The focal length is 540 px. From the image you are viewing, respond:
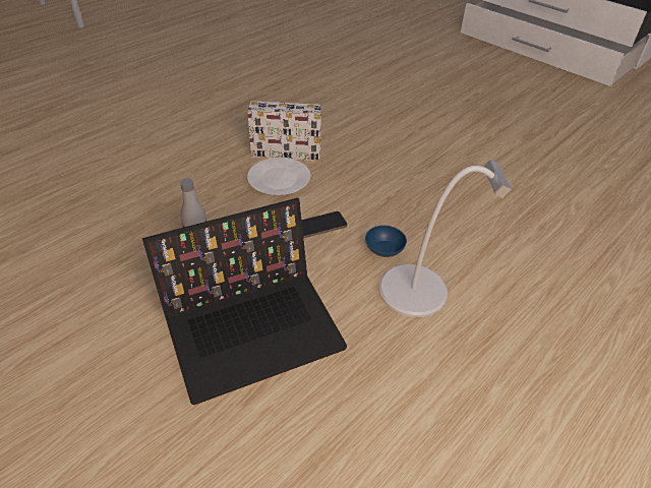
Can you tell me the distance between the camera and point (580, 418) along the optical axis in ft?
3.588

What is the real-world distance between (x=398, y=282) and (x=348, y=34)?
1535 mm

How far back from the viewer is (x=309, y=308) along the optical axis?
1.269 meters

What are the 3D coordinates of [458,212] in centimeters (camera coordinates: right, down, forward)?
(38.3, -9.0, 155.2)

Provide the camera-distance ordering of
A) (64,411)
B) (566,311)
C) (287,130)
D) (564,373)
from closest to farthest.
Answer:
(64,411)
(564,373)
(566,311)
(287,130)

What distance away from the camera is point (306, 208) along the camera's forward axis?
5.085 ft

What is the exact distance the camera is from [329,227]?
1.483 m

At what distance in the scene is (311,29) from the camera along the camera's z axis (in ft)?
8.099

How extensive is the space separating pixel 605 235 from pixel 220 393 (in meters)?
1.121

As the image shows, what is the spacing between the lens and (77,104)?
6.375 ft

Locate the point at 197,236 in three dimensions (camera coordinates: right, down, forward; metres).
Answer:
(-0.278, -0.017, 1.170)

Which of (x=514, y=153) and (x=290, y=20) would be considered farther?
(x=290, y=20)

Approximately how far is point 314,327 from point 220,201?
0.539m

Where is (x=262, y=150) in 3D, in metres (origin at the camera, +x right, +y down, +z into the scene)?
(-0.199, -0.296, 1.710)

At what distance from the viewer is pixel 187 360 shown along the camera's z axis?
1158 mm

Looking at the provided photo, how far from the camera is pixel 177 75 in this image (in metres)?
2.118

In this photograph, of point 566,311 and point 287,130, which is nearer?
point 566,311

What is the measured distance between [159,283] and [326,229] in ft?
1.595

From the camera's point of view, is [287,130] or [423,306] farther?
[287,130]

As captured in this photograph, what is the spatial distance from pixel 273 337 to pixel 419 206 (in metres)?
0.620

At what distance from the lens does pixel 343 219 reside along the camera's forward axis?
1.509 metres

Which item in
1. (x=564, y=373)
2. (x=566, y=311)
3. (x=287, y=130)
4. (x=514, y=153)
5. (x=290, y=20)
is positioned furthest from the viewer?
(x=290, y=20)

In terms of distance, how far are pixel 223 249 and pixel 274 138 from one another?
1.905 feet
